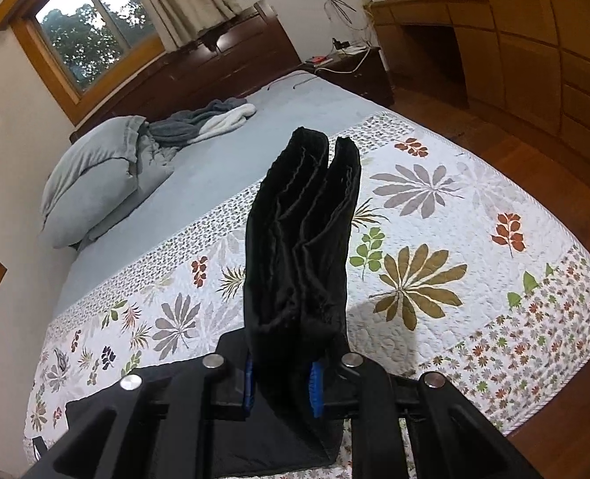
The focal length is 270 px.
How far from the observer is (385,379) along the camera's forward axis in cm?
6.8

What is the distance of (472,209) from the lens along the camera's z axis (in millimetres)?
395

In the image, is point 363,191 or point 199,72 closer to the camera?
point 363,191

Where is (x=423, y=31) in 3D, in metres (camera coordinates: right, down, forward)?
(0.967, -1.512, 1.371)

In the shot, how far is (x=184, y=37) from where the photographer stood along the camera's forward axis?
131.3 cm

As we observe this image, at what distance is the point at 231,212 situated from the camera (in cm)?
74.9

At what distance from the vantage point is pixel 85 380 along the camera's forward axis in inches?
20.86

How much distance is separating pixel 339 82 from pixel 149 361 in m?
1.785

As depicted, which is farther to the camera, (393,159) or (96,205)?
(96,205)

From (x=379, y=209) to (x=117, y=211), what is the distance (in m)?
1.247

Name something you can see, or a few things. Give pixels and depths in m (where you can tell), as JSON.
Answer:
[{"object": "pants", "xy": [304, 247]}, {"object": "dark dresser", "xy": [358, 77], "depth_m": 1.557}]

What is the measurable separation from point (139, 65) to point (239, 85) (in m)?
0.803

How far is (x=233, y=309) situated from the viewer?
0.503 metres

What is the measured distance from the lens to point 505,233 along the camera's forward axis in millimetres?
337

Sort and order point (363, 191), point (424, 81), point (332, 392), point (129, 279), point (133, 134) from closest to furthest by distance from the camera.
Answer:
point (332, 392) → point (363, 191) → point (129, 279) → point (133, 134) → point (424, 81)

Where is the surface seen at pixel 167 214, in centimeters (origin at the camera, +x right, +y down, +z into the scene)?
(-49.1, -9.9, 96.5)

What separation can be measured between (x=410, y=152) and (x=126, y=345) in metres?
0.866

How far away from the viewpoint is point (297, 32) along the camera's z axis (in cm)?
156.6
